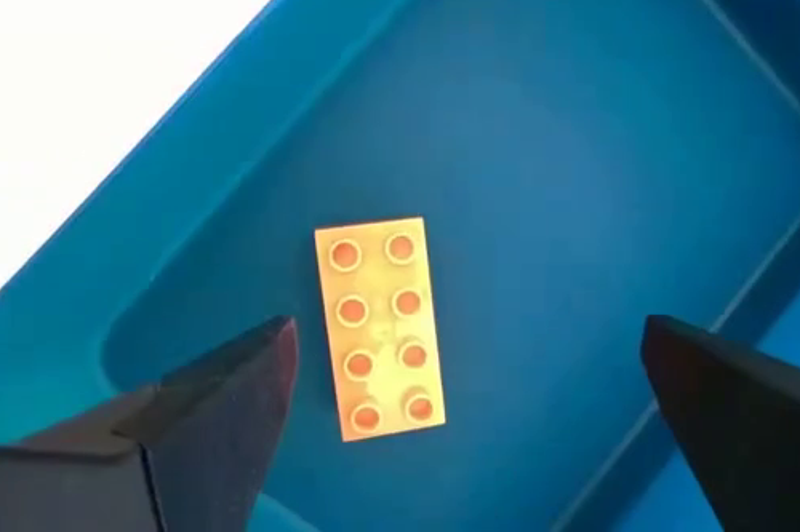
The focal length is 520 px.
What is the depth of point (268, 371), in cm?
9.0
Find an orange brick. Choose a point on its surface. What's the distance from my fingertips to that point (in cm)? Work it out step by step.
Where the fingertips would meet: pixel (470, 334), depth ≈ 10.9 cm
Orange brick: pixel (381, 328), depth ≈ 14.8 cm
Forward = object depth - fingertip depth = 14.8 - 10.9 = 3.9 cm
Right of the fingertips ≈ -2.2 cm
Down from the fingertips ≈ 0.5 cm
Total distance = √(forward² + right² + down²) = √(3.9² + (-2.2)² + 0.5²) = 4.5 cm
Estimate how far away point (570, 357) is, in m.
0.180
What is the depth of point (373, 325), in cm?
14.8
